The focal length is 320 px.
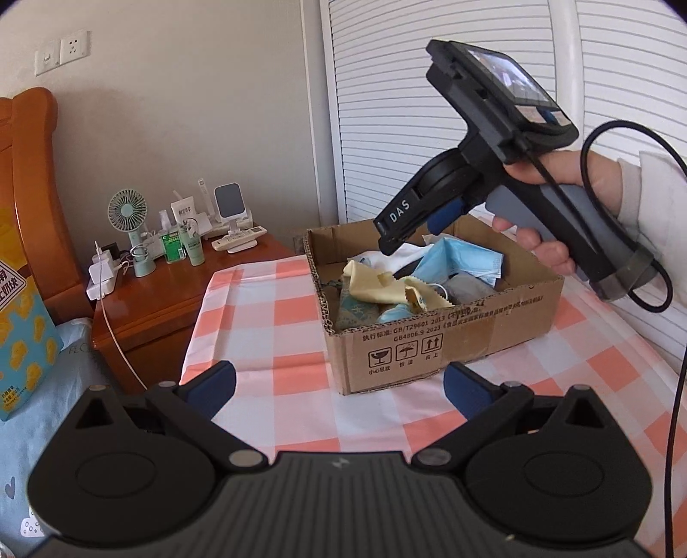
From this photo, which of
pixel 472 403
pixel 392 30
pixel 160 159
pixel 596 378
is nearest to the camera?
pixel 472 403

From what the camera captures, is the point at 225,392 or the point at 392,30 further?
the point at 392,30

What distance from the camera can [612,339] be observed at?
285mm

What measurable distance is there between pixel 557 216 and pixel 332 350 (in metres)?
0.194

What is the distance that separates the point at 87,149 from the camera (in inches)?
24.12

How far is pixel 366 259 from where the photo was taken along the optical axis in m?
0.441

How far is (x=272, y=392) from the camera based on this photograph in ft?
0.978

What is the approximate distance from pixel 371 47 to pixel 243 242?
63.2 centimetres

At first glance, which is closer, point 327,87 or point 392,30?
point 392,30

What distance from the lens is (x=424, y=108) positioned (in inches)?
25.47

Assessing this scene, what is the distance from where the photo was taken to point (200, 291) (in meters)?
0.588

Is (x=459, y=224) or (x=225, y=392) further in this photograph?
(x=459, y=224)

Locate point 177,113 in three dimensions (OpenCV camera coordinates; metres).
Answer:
(-0.467, -0.504, 0.728)

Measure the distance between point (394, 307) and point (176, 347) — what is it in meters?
0.479

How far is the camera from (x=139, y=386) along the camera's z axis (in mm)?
553

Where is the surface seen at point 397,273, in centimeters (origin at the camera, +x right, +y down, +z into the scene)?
(7.2, -2.0, 39.5)

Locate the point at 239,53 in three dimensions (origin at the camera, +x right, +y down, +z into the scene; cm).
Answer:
(-30.3, -71.3, 73.7)

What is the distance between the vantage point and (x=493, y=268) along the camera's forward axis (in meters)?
0.364

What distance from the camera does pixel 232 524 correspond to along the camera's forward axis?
4.0 cm

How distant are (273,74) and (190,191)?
44.9cm

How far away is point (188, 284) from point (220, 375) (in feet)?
1.849

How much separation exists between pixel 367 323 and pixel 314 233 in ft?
0.616

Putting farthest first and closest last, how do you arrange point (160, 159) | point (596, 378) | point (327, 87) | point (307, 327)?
1. point (327, 87)
2. point (160, 159)
3. point (307, 327)
4. point (596, 378)
